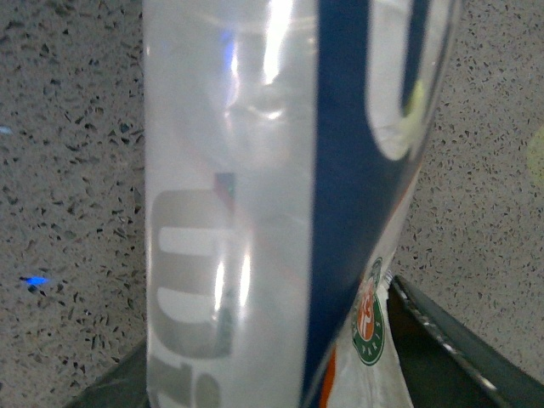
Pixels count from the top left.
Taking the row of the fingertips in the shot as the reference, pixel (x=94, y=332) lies below it.
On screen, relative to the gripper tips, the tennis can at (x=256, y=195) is higher.
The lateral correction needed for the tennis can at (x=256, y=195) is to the left.
